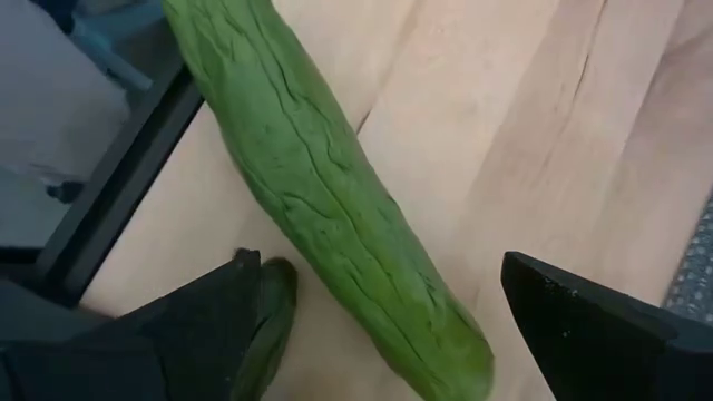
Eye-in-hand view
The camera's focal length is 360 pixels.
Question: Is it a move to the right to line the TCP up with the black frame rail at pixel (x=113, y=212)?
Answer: nope

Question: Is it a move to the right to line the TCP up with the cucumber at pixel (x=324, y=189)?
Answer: nope

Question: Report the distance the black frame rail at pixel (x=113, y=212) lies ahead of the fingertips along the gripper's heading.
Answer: 16 mm

